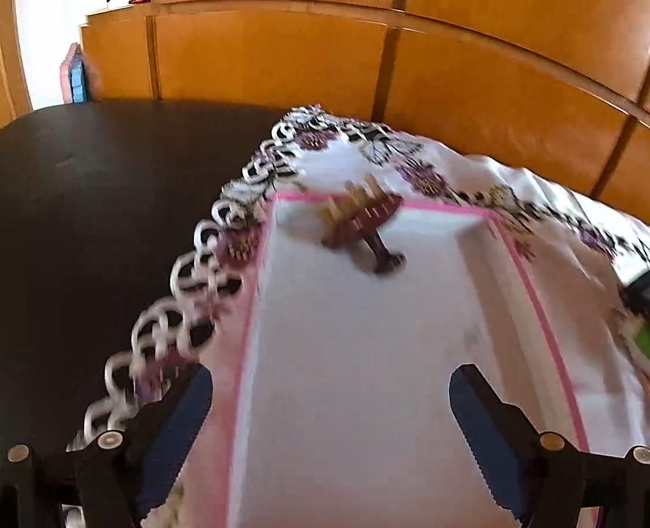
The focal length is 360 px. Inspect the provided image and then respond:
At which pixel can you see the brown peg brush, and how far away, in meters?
(362,225), 0.227 meters

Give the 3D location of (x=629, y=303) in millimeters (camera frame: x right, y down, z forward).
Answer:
(310, 39, 261)

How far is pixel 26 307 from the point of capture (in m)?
0.213

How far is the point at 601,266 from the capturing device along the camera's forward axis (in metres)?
0.304

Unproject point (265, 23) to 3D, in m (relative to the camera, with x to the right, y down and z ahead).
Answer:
(-0.086, -0.344, 0.420)

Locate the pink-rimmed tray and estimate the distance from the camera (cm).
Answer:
(546, 323), 20.3 cm

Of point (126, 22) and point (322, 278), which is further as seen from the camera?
point (126, 22)

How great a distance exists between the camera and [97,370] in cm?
18.9

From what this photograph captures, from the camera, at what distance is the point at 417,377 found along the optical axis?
0.203m

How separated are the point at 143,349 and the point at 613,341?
377 mm

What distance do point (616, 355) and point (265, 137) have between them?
17.37 inches

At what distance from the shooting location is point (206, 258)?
0.264 meters

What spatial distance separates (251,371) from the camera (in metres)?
0.197

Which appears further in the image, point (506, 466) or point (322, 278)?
point (322, 278)

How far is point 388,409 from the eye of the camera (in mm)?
188

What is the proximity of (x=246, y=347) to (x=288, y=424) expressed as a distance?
0.159 ft

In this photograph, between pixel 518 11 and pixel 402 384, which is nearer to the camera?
pixel 402 384

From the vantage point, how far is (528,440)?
6.8 cm

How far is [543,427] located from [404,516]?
107 mm
